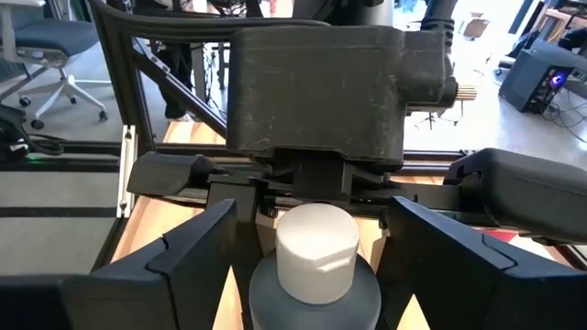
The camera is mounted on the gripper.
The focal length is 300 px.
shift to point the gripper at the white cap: Left 4 millimetres, then down 2 millimetres.
